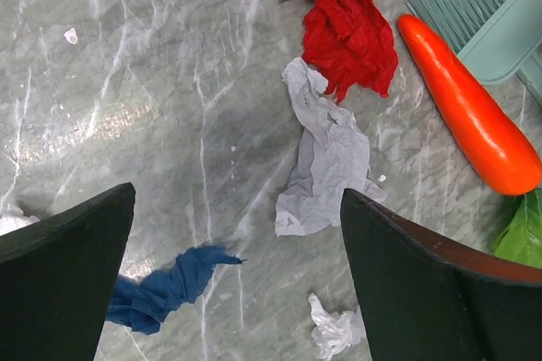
From the camera's view, the red scrap at (348, 41) is on which side of the carrot: left or right?
[a] left [b] right
a
If you stood in front of the camera, facing it, which way, left or right, would you turn your head to look straight at the carrot?
[a] right [b] left
b
